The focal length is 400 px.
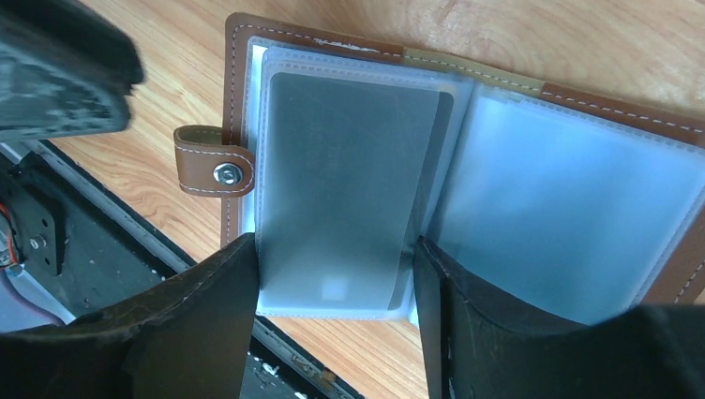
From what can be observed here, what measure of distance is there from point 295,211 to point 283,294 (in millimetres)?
35

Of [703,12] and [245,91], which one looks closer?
[703,12]

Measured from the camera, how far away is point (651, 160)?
0.101m

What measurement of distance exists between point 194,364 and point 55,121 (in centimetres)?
5.9

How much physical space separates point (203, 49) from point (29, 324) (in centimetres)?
37.1

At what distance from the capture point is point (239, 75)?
0.435 feet

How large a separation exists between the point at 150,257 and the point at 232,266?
0.181 m

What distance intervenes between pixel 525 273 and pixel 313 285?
0.235 feet

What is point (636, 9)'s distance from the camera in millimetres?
100

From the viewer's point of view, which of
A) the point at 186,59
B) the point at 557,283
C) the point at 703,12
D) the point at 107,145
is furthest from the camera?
the point at 107,145

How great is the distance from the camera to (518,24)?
0.372 ft

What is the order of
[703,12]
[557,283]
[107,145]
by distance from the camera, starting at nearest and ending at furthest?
[703,12], [557,283], [107,145]

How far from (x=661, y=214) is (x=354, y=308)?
101 millimetres

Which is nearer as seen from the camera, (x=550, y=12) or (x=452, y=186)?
(x=550, y=12)

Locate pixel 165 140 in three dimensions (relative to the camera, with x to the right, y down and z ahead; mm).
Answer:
(-95, -30, 204)

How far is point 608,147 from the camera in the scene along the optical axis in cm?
10.3

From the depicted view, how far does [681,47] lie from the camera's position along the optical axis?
99mm

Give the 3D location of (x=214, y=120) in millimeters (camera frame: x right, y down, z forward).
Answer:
(-63, -36, 183)

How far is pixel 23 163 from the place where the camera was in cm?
28.3

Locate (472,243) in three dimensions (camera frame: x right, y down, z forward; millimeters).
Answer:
(39, 14, 132)

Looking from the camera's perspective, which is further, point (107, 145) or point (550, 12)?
point (107, 145)

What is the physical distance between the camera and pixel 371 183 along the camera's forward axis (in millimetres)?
130

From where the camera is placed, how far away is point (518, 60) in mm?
117
